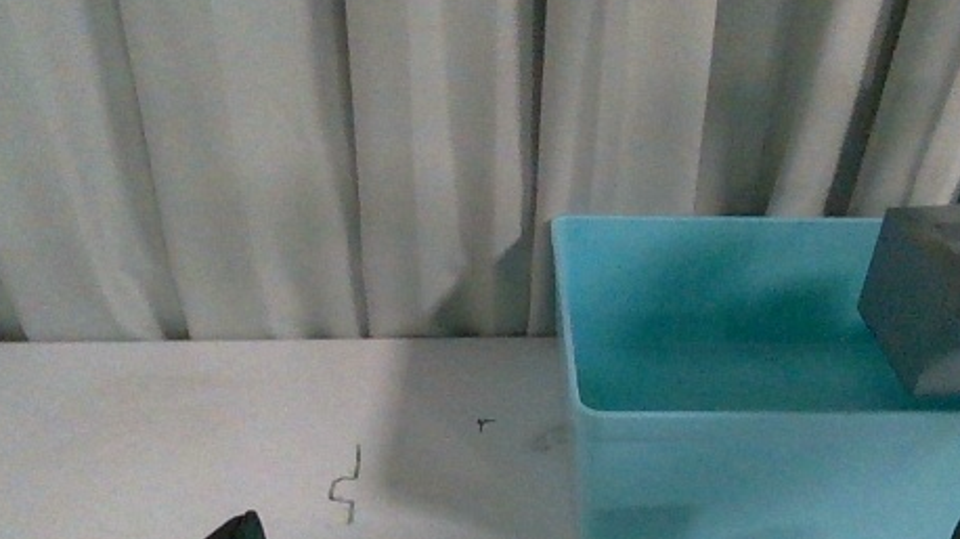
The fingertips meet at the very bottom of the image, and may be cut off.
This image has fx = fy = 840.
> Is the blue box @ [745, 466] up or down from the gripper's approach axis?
down
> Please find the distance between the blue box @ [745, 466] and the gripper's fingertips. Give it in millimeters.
317
